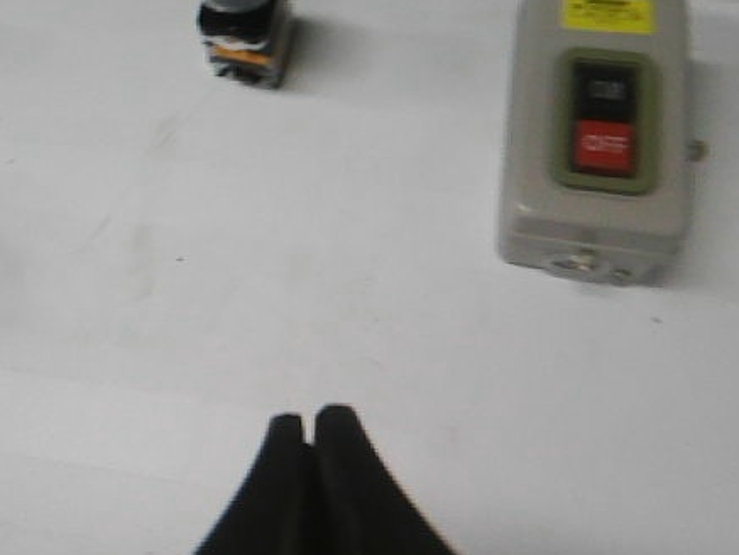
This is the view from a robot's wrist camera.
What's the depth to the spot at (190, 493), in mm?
303 millimetres
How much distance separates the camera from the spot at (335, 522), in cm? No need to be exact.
9 centimetres
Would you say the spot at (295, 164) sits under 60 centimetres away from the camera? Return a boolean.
true
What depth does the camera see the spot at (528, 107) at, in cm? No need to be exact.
30 centimetres
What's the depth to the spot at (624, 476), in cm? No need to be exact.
31 centimetres
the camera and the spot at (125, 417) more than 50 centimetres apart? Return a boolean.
false
